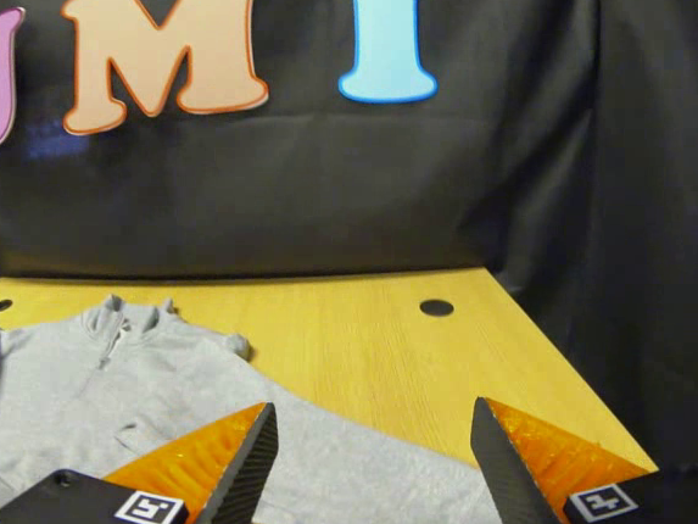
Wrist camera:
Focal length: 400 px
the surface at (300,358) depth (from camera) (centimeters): 46.7
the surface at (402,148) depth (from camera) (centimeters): 65.5
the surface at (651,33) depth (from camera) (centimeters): 47.1
